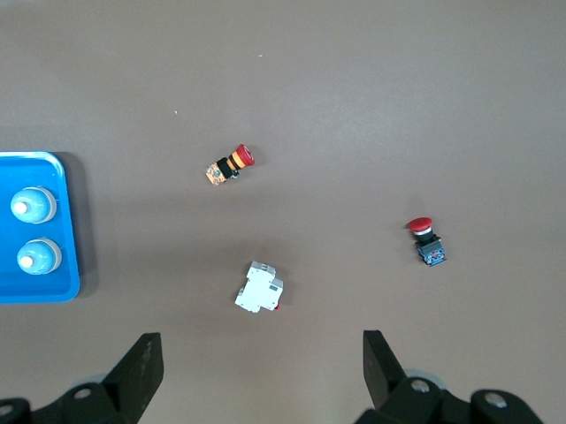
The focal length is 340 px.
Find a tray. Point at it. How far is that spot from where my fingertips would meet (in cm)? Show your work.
Where the fingertips would meet: pixel (262, 337), depth ≈ 16.4 cm
Tray: pixel (24, 170), depth ≈ 58.5 cm
Forward = object depth - fingertip depth = 58.5 - 16.4 = 42.1 cm
Right of the fingertips ≈ -43.9 cm
Down from the fingertips ≈ -13.5 cm
Total distance = sqrt(forward^2 + right^2 + down^2) = sqrt(42.1^2 + (-43.9)^2 + (-13.5)^2) = 62.3 cm
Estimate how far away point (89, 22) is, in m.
0.54
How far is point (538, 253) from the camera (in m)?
0.59
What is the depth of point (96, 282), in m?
0.62
